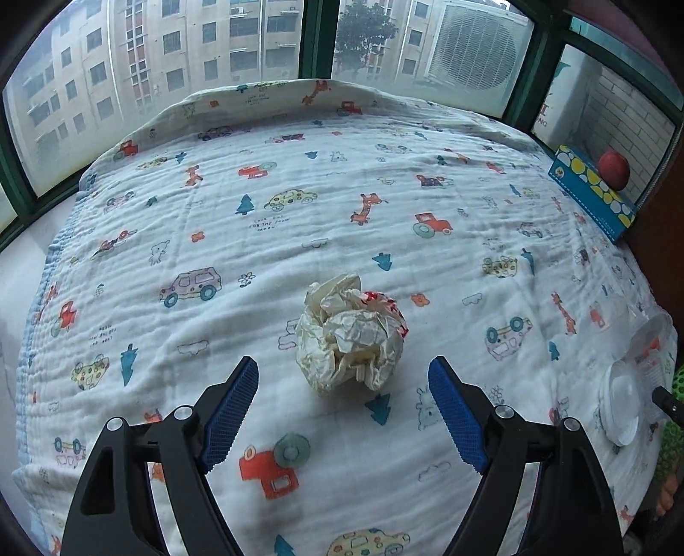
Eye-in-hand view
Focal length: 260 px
the cartoon-print cloth at pixel (299,213) depth: 22.7 centimetres
depth excess of point (381,300) over point (513,478): 9.0 centimetres
distance from camera to the crumpled white paper ball at pixel (351,337): 11.6 centimetres
